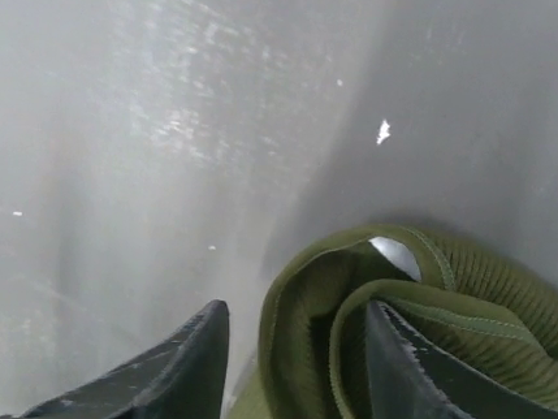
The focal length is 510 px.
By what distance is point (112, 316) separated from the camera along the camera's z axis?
0.669 feet

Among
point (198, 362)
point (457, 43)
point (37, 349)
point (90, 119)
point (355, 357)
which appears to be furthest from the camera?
point (37, 349)

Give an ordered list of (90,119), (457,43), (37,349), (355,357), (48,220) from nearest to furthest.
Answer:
(457,43) < (355,357) < (90,119) < (48,220) < (37,349)

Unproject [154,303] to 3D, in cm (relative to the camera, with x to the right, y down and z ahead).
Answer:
(-4.6, 3.5, 19.2)

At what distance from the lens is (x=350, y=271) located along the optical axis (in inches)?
5.62

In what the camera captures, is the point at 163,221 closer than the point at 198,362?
No

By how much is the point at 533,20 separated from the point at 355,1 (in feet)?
0.14

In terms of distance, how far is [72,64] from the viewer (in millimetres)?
168

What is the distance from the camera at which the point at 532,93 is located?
116mm

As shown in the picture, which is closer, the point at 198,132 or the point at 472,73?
the point at 472,73

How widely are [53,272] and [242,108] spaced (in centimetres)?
11.4

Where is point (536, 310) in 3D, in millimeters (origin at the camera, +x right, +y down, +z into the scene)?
(65, 25, 124)

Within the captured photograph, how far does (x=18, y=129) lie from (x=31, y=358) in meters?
0.11

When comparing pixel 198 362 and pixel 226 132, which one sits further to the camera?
pixel 226 132

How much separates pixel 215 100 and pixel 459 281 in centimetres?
8.5

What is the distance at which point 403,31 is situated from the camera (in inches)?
4.87

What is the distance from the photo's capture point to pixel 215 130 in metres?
0.15

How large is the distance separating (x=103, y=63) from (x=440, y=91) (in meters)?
0.10

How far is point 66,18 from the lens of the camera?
162mm

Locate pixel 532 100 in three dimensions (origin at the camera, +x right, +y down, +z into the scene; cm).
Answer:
(5.9, -2.5, 11.7)

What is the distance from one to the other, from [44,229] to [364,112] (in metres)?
0.14

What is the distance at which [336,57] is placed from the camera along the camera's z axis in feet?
0.43

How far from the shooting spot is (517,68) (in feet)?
0.38
